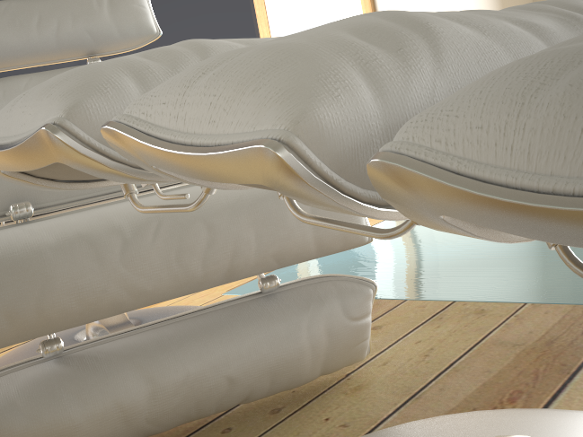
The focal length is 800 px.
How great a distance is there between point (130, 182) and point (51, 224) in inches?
17.3

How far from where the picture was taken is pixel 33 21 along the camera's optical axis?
1.45 m

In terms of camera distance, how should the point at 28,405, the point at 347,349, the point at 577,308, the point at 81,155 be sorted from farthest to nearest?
the point at 577,308, the point at 347,349, the point at 28,405, the point at 81,155

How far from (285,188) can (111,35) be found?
1.30 meters

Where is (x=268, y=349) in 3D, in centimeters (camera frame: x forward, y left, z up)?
(98, 3, -16)

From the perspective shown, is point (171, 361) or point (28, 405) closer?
point (28, 405)

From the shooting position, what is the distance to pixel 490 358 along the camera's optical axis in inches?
42.5

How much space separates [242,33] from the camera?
146 inches

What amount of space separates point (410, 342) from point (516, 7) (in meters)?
0.74

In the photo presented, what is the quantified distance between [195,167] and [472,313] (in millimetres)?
1005

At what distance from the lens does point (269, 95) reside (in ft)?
1.05

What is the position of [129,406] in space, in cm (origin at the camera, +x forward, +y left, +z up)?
(91, 18, -21)

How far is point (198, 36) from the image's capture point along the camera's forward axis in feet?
11.4

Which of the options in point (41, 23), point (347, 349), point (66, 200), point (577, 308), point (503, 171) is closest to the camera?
point (503, 171)

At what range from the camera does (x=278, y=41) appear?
0.37m

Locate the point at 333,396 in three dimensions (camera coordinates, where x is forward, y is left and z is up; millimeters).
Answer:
(1041, -53, -226)

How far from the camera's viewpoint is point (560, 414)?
0.78m

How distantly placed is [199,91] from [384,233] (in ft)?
0.41

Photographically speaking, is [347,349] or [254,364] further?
[347,349]

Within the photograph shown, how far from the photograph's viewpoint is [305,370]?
101 centimetres

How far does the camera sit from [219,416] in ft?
3.40

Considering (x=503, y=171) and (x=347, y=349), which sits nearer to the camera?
(x=503, y=171)

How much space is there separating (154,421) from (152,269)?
185 millimetres
